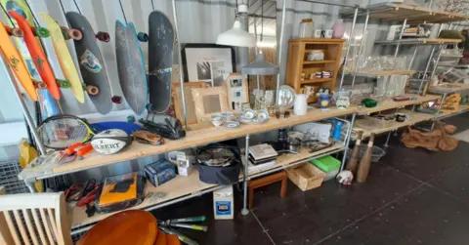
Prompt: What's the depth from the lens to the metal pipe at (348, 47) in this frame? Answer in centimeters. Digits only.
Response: 269.7

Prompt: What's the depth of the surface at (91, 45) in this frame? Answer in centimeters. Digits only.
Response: 154.5

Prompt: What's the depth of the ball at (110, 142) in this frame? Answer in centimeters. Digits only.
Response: 147.1

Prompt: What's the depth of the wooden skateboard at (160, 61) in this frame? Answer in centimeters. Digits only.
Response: 177.6

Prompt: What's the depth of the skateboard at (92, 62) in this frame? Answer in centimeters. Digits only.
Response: 157.8

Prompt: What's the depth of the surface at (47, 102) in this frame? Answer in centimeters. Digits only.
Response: 165.8

